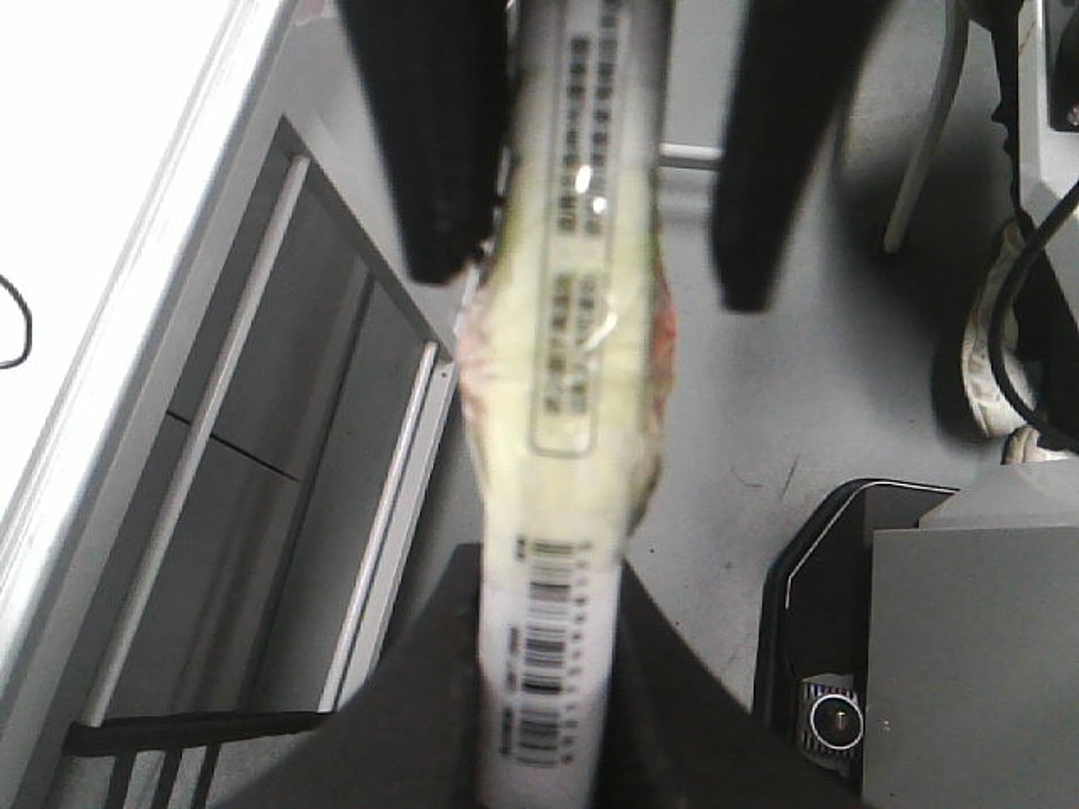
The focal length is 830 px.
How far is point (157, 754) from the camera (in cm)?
39.2
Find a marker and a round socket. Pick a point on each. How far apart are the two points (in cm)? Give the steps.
Marker: at (563, 336), depth ≈ 7.1 cm
Round socket: at (837, 717), depth ≈ 75.9 cm
Offset in the image plane ≈ 41.4 cm
Depth offset = 75.9 - 7.1 = 68.8 cm
Straight-line distance = sqrt(offset in the image plane^2 + depth offset^2) = sqrt(41.4^2 + 68.8^2) = 80.3 cm
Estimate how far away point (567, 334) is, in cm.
7.1
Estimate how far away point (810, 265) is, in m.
1.136
